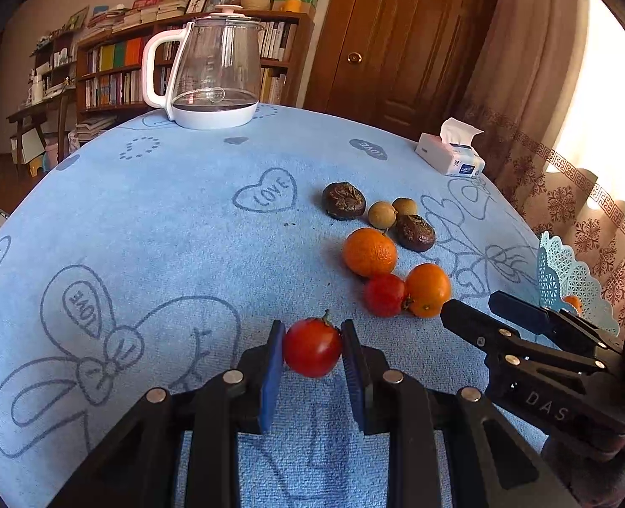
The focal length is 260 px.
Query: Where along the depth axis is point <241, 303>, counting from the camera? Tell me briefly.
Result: In camera coordinates, point <241, 303> has a depth of 0.152 m.
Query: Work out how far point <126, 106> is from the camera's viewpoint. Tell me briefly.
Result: The depth of point <126, 106> is 1.109 m.
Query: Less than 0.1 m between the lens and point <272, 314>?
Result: no
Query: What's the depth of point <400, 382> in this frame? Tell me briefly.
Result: The scene depth at point <400, 382> is 0.071 m.
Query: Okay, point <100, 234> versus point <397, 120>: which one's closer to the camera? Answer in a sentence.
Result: Of the two, point <100, 234> and point <397, 120>, the one nearest the camera is point <100, 234>.
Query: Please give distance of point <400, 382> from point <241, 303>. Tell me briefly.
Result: Point <400, 382> and point <241, 303> sit about 0.108 m from each other.
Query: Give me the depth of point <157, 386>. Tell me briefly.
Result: The distance between the lens and point <157, 386> is 0.101 m.
